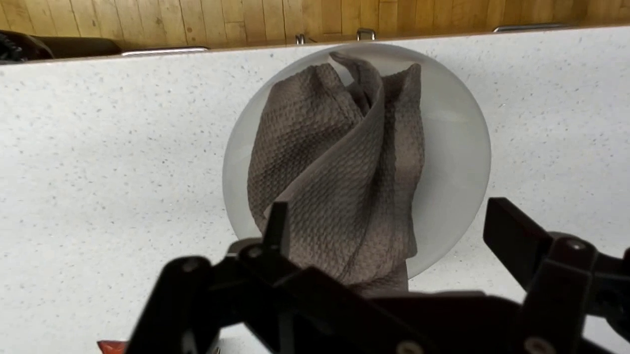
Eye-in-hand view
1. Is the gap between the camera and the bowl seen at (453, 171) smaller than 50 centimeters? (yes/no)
yes
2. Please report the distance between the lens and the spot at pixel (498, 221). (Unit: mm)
149 millimeters
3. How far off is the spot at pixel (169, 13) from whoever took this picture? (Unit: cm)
100.7 centimeters
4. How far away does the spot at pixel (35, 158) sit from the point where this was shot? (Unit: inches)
12.6 inches
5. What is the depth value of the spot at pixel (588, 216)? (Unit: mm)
417 millimeters
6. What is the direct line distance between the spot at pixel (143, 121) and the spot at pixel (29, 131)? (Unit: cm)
9.2 centimeters
